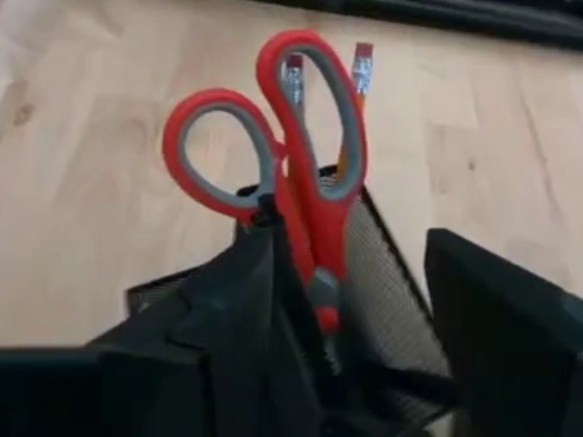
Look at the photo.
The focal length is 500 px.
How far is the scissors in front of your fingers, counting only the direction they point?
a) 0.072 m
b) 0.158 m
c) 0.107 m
a)
